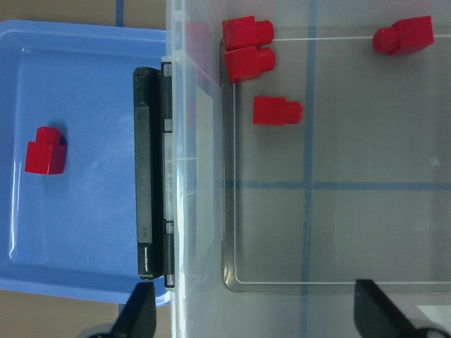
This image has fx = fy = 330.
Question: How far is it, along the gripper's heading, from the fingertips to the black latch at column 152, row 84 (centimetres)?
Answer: about 11.1 centimetres

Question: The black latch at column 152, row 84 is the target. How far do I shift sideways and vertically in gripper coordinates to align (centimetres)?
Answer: left by 7.3 centimetres, up by 11.4 centimetres

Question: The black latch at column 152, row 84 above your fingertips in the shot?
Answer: yes

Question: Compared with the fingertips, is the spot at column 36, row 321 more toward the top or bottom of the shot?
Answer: bottom

